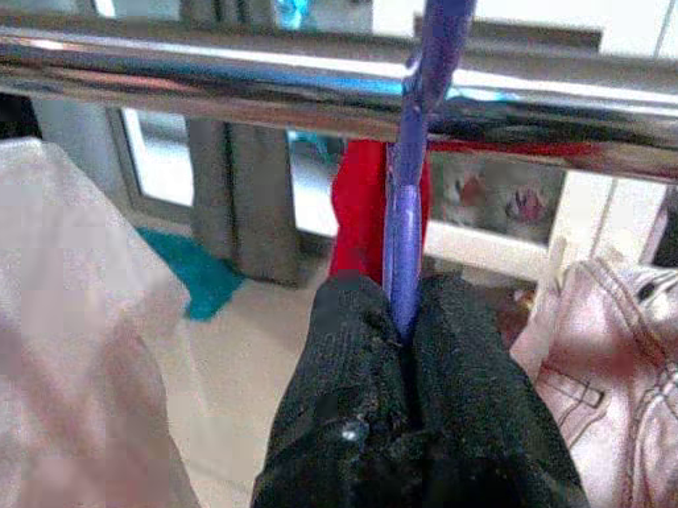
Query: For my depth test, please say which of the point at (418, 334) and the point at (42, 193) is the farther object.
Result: Checking the point at (418, 334) against the point at (42, 193), the farther from the camera turns out to be the point at (42, 193).
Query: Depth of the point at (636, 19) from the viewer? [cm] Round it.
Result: Looking through the camera, the point at (636, 19) is about 55 centimetres away.
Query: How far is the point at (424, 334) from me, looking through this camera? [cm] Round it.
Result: Measured from the camera, the point at (424, 334) is 7 centimetres away.
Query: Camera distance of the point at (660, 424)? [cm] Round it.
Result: Measured from the camera, the point at (660, 424) is 17 centimetres away.
